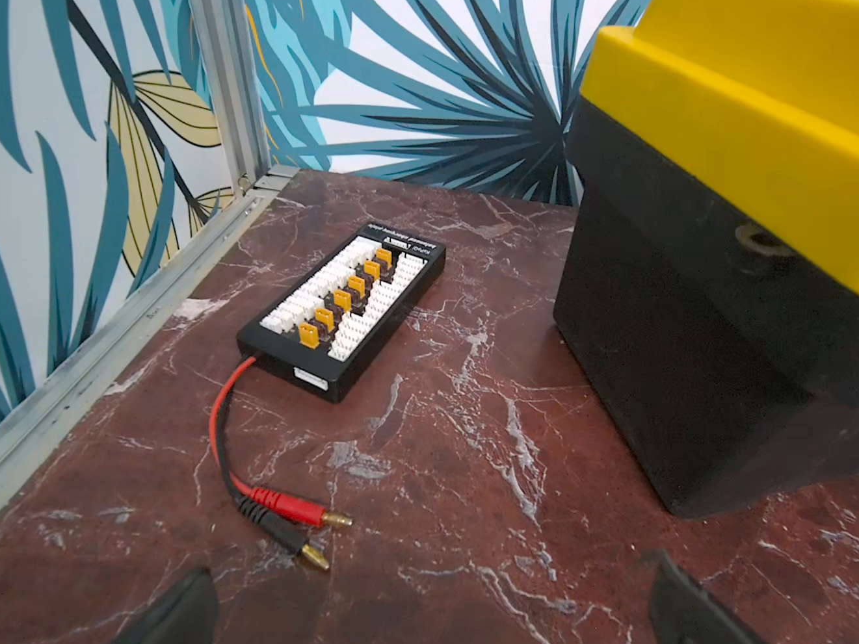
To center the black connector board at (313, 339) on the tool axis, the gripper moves 66 mm left and 25 mm down.
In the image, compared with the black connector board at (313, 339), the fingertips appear lower.
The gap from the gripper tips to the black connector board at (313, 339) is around 170 mm.
